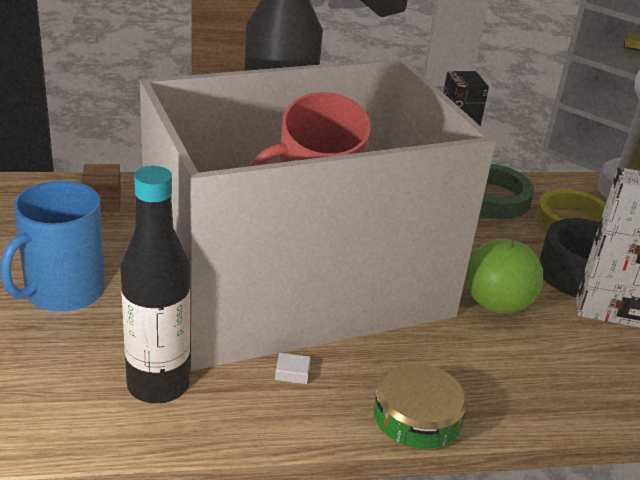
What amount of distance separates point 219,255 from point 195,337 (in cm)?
9.5

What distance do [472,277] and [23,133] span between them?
1.551 m

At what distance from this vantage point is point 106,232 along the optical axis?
1.046 metres

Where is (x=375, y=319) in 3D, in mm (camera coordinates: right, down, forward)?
(58, 83, 924)

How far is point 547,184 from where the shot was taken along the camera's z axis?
4.043 feet

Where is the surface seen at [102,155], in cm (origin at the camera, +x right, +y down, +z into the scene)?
(-63.4, -24.6, 256.5)

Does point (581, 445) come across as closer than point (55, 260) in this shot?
Yes

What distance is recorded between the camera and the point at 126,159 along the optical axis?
2558 millimetres

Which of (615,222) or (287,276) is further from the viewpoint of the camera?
(615,222)

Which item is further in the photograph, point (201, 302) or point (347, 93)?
point (347, 93)

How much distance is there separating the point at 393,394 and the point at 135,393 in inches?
9.50

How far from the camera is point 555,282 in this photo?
3.368ft

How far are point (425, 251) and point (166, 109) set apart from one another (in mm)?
304

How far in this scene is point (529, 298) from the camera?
948mm

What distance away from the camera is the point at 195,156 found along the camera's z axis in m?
0.956

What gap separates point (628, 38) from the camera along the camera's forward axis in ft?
8.831

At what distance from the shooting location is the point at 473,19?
303.6cm
